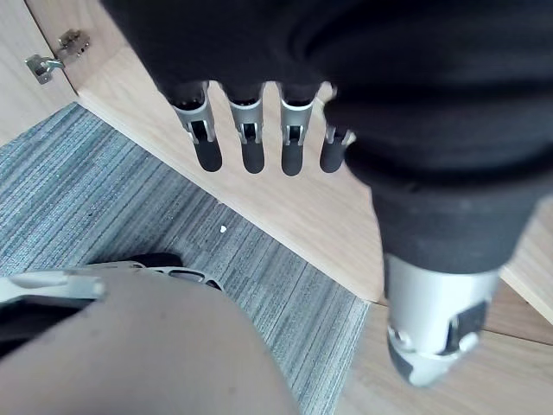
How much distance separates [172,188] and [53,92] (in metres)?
0.255

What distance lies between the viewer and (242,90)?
0.331 ft

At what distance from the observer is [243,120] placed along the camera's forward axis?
5.30 inches

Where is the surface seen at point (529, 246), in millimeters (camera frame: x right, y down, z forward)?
(278, 36, 296)

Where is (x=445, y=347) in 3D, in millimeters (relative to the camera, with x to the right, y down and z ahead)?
(38, 31, 62)

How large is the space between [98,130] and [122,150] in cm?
6.0

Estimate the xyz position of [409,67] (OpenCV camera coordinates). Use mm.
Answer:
(17, -20, 35)

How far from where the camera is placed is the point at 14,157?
19.52 inches

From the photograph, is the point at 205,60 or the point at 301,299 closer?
the point at 205,60

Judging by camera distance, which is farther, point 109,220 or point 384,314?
point 384,314

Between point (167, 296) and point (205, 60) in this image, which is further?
point (167, 296)

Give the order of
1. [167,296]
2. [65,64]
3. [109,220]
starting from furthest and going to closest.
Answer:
[109,220] > [65,64] > [167,296]

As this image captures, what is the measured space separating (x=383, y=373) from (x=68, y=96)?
84.8cm

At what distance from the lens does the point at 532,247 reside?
0.976ft

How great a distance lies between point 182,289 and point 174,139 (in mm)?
519

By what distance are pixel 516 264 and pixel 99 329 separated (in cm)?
37.2

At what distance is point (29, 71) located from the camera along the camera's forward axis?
0.380 metres

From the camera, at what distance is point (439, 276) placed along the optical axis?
0.167 ft

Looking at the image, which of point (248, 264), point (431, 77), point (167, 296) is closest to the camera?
point (431, 77)

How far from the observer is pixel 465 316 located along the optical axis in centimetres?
5.6

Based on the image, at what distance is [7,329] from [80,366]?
3.8 centimetres

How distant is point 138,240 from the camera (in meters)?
0.558

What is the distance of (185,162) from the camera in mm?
563
